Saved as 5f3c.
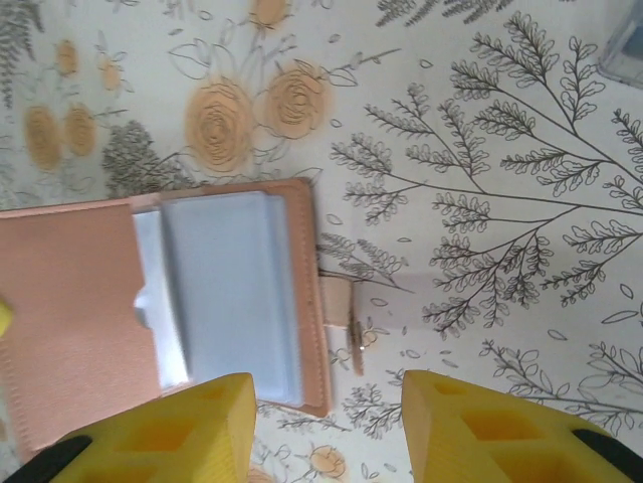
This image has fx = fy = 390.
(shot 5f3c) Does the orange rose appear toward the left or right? left
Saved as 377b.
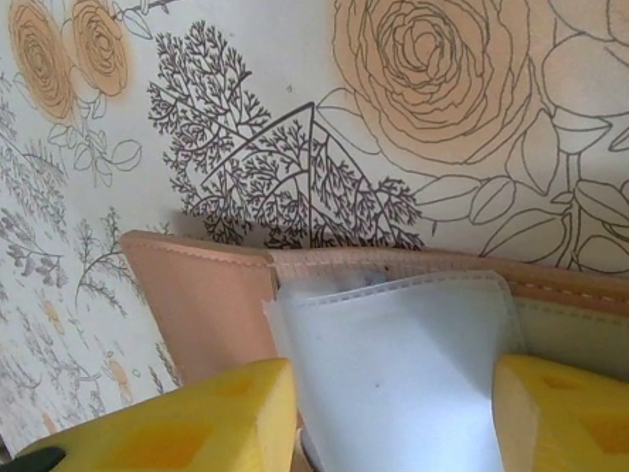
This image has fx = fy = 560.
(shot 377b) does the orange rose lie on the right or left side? right
